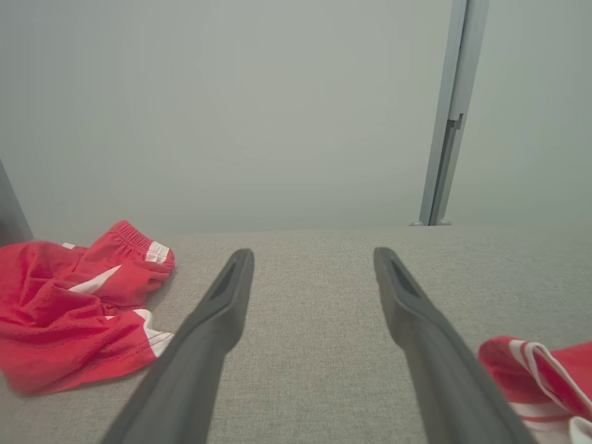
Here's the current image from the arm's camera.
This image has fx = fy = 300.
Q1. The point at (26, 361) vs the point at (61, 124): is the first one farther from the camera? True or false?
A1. False

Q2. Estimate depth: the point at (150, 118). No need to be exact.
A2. 64 cm

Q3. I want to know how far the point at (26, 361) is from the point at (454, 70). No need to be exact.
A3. 77 cm

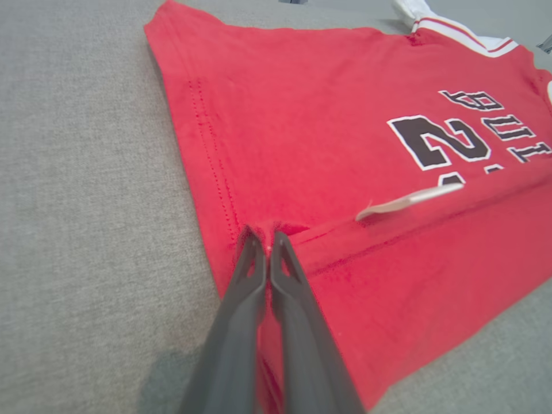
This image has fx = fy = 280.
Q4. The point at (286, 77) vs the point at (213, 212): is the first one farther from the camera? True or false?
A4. True

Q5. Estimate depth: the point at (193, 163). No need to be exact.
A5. 13 cm

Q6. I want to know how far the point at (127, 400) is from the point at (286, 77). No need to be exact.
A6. 18 cm

